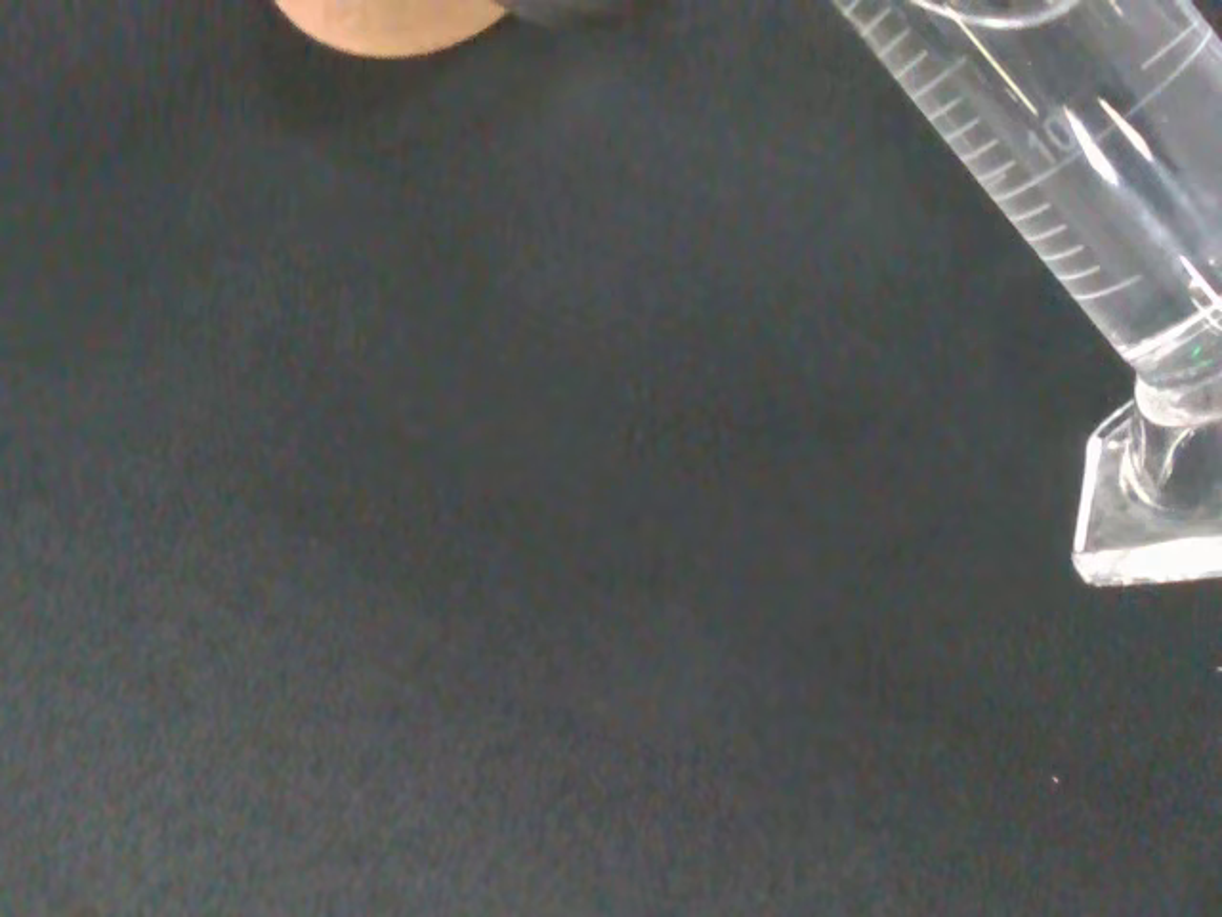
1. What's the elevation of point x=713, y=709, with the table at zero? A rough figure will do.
It's 0 cm up.
